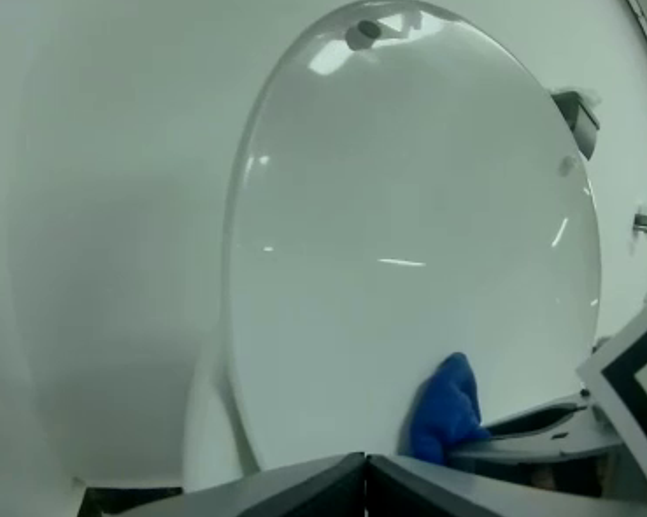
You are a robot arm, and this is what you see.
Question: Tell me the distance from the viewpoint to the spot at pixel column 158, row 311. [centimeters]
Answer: 32.8 cm

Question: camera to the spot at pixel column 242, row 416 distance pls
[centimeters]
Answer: 11.4 cm

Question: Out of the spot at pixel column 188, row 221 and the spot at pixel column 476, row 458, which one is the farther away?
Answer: the spot at pixel column 188, row 221

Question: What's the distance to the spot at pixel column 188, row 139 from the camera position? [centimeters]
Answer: 37.6 cm

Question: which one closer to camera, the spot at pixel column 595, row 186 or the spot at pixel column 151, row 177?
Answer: the spot at pixel column 151, row 177

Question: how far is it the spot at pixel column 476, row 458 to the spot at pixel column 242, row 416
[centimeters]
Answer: 13.2 cm

